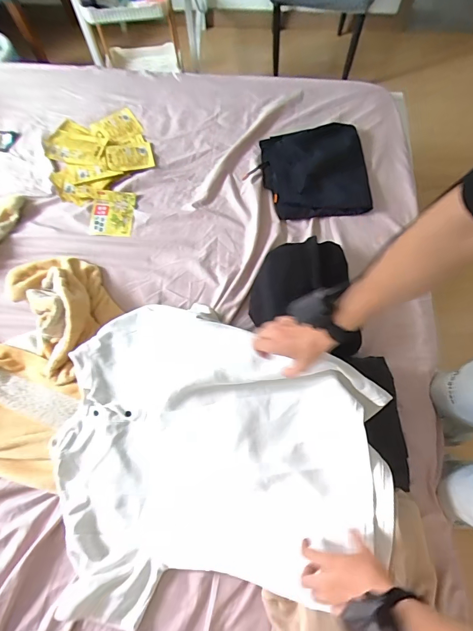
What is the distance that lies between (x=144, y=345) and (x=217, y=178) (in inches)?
19.98

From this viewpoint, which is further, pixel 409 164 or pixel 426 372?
pixel 409 164

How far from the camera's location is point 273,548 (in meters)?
0.636

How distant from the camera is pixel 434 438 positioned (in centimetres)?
75.2

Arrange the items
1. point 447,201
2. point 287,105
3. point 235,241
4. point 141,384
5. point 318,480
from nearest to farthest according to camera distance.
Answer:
point 447,201 → point 318,480 → point 141,384 → point 235,241 → point 287,105

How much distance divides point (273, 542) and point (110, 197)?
87.5 cm

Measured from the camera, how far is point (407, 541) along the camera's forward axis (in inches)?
24.39

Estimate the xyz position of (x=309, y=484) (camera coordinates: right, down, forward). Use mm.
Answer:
(132, 305, 661)

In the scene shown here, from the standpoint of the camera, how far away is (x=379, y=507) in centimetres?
60.9

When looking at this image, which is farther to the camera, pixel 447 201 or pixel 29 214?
pixel 29 214

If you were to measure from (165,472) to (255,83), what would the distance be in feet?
3.489

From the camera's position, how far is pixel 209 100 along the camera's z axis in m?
1.063

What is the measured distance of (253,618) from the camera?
65.2 cm

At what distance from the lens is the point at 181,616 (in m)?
0.654

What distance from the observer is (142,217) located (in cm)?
95.5

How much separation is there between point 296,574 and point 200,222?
30.49 inches

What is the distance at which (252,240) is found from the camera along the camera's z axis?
0.916m

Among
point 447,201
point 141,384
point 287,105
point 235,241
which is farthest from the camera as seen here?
point 287,105

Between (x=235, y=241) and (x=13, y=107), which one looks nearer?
(x=235, y=241)

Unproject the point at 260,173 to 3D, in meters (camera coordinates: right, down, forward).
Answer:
(0.063, -0.379, 0.977)

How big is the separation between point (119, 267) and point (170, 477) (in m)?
0.505

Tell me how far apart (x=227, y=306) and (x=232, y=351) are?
16.3 centimetres

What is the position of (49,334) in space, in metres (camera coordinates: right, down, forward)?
(-0.407, 0.042, 0.797)
